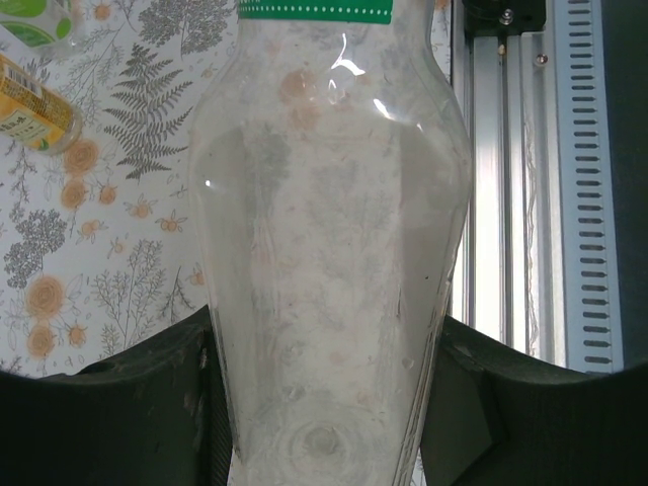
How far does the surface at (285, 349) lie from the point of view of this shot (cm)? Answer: About 8.8 cm from the camera.
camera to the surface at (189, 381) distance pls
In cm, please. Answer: Looks like 8.2 cm.
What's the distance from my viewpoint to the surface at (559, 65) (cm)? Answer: 35.6 cm or so.
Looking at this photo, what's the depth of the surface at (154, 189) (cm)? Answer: Its depth is about 39.1 cm.
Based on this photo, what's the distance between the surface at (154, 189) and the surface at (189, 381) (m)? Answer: I get 0.348 m.
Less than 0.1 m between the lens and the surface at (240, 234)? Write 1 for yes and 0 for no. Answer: 1
